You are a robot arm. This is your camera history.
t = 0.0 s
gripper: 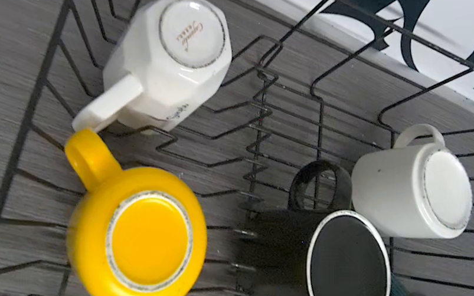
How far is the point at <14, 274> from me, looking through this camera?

30.3 centimeters.

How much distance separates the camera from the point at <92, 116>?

26.5 centimeters.

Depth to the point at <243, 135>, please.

42.0 centimeters.

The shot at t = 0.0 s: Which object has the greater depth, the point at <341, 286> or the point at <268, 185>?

The point at <268, 185>.

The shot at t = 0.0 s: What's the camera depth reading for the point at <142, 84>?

25.7 centimeters.

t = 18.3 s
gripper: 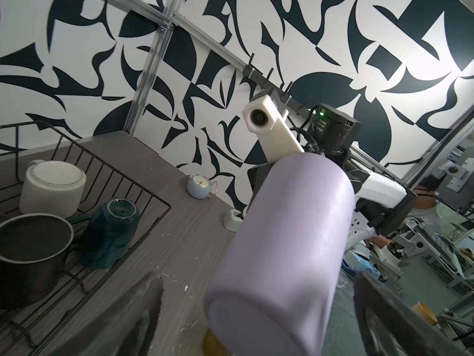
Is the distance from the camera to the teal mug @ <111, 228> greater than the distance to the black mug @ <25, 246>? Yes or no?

Yes.

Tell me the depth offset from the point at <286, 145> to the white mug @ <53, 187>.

16.0 centimeters.

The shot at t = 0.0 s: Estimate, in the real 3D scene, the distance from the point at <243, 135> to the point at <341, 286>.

17.2 centimeters.

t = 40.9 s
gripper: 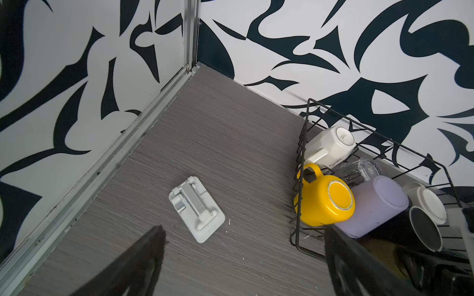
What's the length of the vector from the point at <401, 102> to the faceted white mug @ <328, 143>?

30.1 centimeters.

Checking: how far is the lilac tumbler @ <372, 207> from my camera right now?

30.5 centimeters.

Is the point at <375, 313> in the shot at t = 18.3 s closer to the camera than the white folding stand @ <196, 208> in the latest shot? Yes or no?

Yes.

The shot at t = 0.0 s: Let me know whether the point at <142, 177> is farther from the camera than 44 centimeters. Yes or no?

No.

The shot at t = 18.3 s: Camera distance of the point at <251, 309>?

9.4 centimeters.

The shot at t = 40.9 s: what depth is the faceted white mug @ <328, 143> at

36.7 centimeters.

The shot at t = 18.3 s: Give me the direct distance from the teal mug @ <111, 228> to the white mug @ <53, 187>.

13.3 centimeters.

